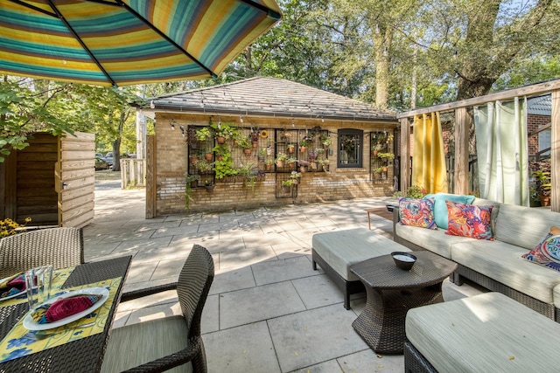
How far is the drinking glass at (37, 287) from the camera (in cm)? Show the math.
Edges: (34, 267), (34, 308)
Real size ~ 23.4 cm
Size in the image = 308 - 267 = 41 px
Focal length ~ 240 px
Distance = focal length * real size / size in the image = 240 * 23.4 / 41 = 137.0 cm
